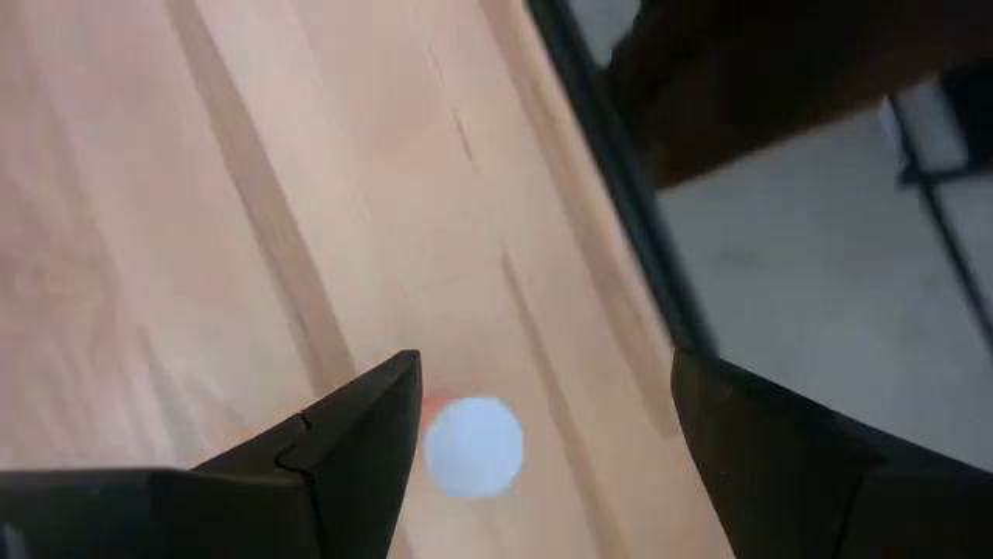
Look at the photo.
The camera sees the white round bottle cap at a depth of 13.1cm.
